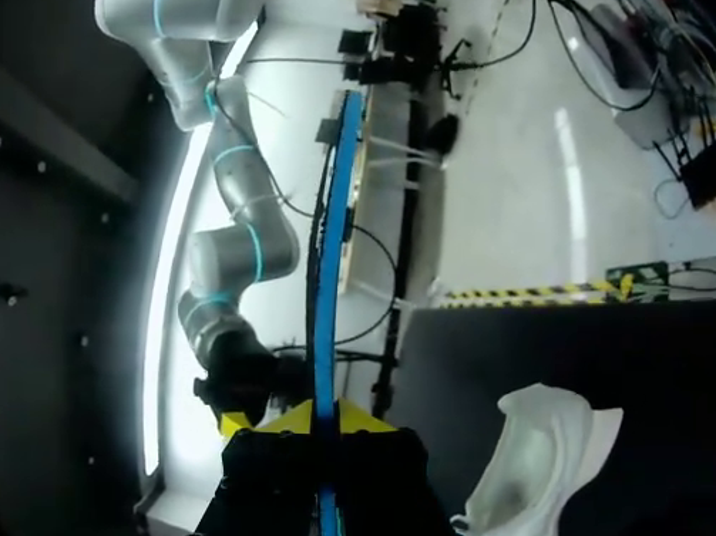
Camera-to-spot at <97, 407> range?
(1) 7.95 metres
(2) 2.05 metres
(3) 4.04 metres
(4) 15.66 metres
=> 2
distance camera the spot at <486, 422>
(1) 0.36 metres
(2) 0.67 metres
=> 1
From where this photo was taken, how far away is the spot at <207, 228>?
(1) 5.03 metres
(2) 2.93 metres
=> 2
If you measured straight from the spot at <97, 407> to the spot at <466, 249> with a ruler, what would you get?
(1) 3.90 metres
(2) 1.36 metres
(3) 0.80 metres
(4) 2.30 metres
=> 1
Which one is farther, camera-wise: the spot at <466, 249> or the spot at <513, 93>?
(1) the spot at <513, 93>
(2) the spot at <466, 249>
=> 2
